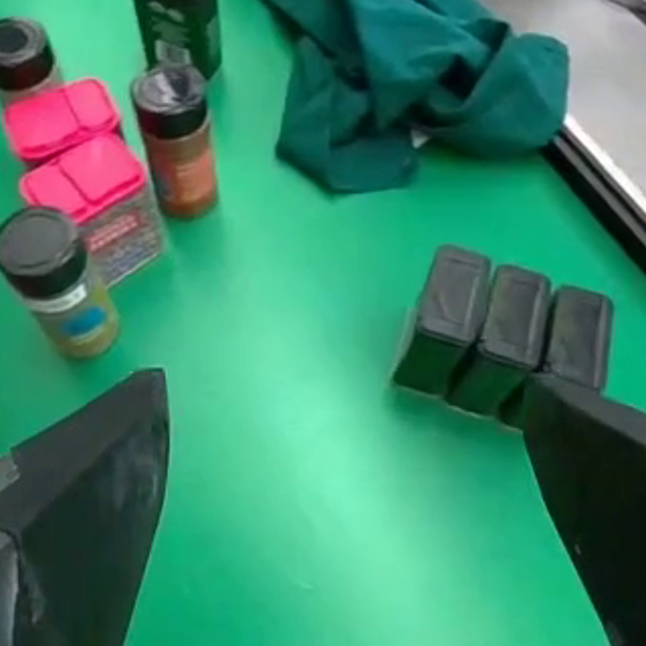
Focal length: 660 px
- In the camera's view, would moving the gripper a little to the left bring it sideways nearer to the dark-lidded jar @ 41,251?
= yes
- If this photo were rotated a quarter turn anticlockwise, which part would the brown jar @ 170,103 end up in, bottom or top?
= bottom
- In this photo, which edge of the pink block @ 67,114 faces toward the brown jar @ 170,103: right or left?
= right
